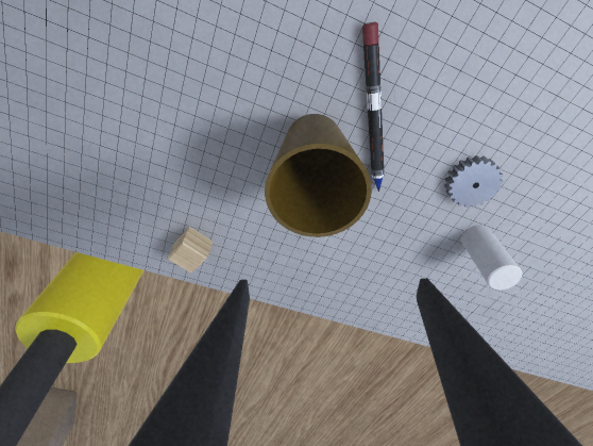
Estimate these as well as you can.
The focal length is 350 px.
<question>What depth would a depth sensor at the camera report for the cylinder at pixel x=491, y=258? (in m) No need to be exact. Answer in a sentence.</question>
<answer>Looking through the camera, the cylinder at pixel x=491, y=258 is about 0.29 m away.</answer>
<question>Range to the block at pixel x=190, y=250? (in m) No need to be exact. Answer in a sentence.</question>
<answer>The scene depth at the block at pixel x=190, y=250 is 0.32 m.</answer>
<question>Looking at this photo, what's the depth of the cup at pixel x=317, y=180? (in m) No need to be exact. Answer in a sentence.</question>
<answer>Along the camera's viewing axis, the cup at pixel x=317, y=180 is 0.28 m out.</answer>
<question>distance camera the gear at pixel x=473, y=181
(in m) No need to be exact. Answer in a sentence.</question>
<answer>The distance from the camera to the gear at pixel x=473, y=181 is 0.29 m.</answer>
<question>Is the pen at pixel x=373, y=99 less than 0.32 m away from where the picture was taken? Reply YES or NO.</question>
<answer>YES</answer>
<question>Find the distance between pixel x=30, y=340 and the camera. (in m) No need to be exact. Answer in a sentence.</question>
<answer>Pixel x=30, y=340 sits 0.40 m from the camera.</answer>
